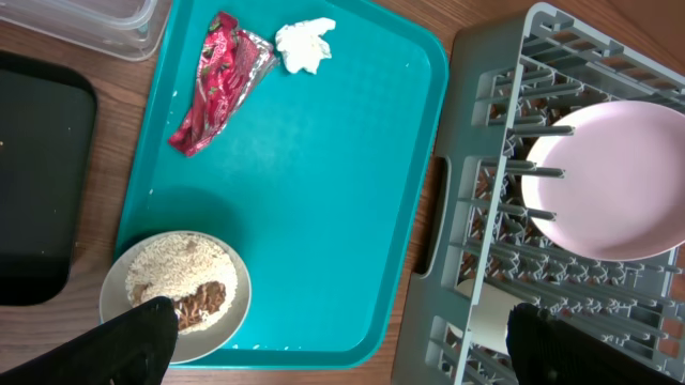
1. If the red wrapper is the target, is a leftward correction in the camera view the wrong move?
No.
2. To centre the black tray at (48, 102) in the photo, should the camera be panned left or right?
Left.
